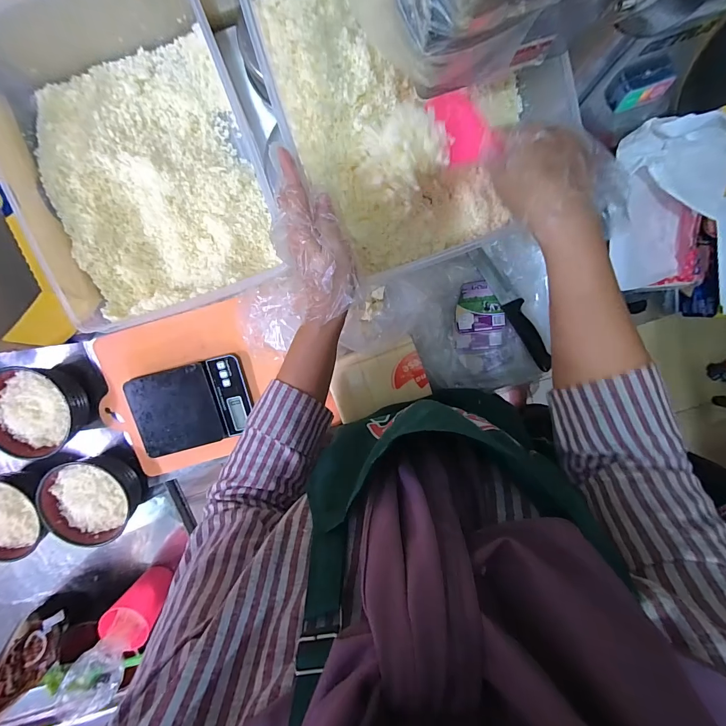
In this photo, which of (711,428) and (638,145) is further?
(711,428)

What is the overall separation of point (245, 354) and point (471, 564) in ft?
1.56

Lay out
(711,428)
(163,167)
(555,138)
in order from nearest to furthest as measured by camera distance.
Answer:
1. (555,138)
2. (163,167)
3. (711,428)

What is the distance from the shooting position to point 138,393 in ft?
1.83

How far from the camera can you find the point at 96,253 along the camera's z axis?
0.49 m

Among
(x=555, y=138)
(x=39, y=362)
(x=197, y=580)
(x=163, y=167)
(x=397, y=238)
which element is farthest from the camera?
(x=39, y=362)

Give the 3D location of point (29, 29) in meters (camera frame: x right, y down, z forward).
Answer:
(-0.414, -0.414, 0.449)

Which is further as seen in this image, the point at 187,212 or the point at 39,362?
the point at 39,362

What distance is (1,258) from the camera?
1.597 feet

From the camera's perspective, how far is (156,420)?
56.5 centimetres

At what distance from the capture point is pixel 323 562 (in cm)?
23.5

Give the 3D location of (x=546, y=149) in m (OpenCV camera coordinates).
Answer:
(0.155, -0.180, 0.306)

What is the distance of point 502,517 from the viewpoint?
25.3cm

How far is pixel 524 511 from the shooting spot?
0.25 metres

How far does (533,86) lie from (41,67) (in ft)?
2.06

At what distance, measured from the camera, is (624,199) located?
1.527 feet

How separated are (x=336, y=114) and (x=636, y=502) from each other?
0.46 meters

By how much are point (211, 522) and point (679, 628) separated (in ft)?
1.10

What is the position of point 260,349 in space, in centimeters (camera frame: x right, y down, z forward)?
(-15.7, -2.0, 55.7)

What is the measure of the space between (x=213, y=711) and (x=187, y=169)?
0.57 m

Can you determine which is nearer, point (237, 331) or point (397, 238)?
point (397, 238)

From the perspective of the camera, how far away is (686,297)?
1.877ft

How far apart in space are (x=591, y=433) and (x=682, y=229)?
38.1cm
